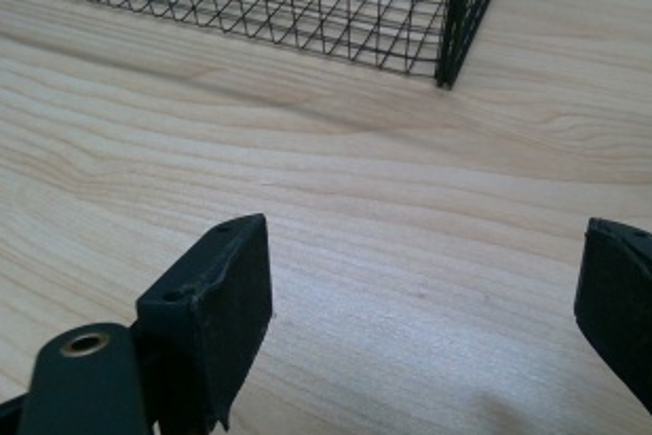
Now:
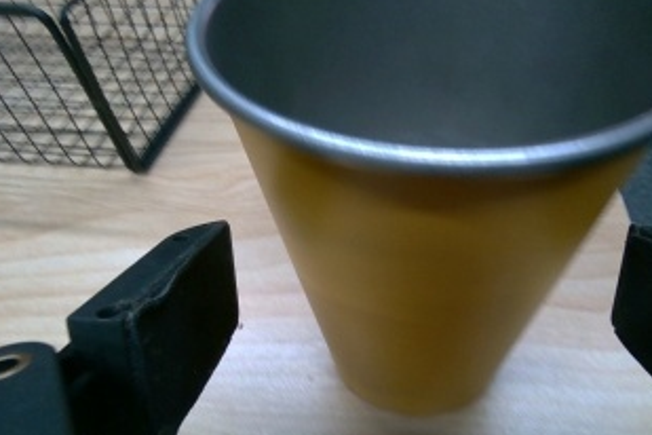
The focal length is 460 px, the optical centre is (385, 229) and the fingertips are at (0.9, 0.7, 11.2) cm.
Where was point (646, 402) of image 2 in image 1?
out of view
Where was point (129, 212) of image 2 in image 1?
[443, 127]
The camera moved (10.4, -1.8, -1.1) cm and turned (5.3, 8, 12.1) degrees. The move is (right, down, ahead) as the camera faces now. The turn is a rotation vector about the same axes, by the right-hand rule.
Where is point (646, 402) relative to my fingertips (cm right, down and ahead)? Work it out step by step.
Match in image 1: out of view, so can't triangulate
Estimated depth ≈ 14.4 cm
Right of the camera ≈ 8.3 cm
Down from the camera ≈ 5.5 cm
Offset = (right, down, depth) − fingertips = (8.3, 5.5, 14.4) − (0.9, 0.7, 11.2) = (7.4, 4.8, 3.2) cm
Between the fingers? no
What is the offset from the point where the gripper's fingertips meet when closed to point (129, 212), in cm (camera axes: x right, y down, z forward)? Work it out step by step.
Match in image 1: (443, 127)
Lens distortion: small
With the camera's turn undone = (443, 127) rotated by (-5.3, -8, -12.1) degrees = (361, 168)
Shift in x = 361 − 129 = 232 px
Pixels from centre = 361 − 385 = -24 px
Depth = (focal length × move right − pixels from centre × move ahead) / shift = (460 × 10.4 − (-24) × (-1.1)) / 232 = (4784 − 26.4) / 232 = 4757.6 / 232 = 20.5 cm
Right of the camera = (x − centre x) × depth / focal length = (129 − 385) × 20.5 / 460 = -11.4 cm
Down from the camera = (y − centre y) × depth / focal length = (212 − 229) × 20.5 / 460 = -0.8 cm
Offset = (right, down, depth) − fingertips = (-11.4, -0.8, 20.5) − (0.9, 0.7, 11.2) = (-12.3, -1.5, 9.3) cm
Between the fingers? no
